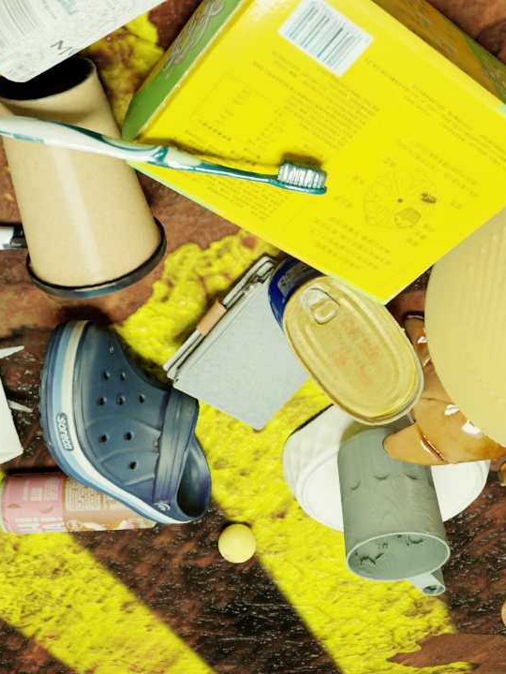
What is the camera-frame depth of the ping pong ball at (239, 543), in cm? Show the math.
Opposite edges: (237, 523), (237, 563)
Actual size parallel to the image plane ≈ 4.3 cm
Size in the image = 563 − 523 = 40 px
Focal length ≈ 860 px
Depth = focal length × actual size ÷ size in the image = 860 × 4.3 ÷ 40 = 92.5 cm
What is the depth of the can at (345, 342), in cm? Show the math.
Opposite edges: (281, 263), (407, 414)
Actual size parallel to the image plane ≈ 14.5 cm
Size in the image = √((407 − 281)² + (414 − 263)²) = 197 px
Depth = focal length × actual size ÷ size in the image = 860 × 14.5 ÷ 197 = 63.3 cm
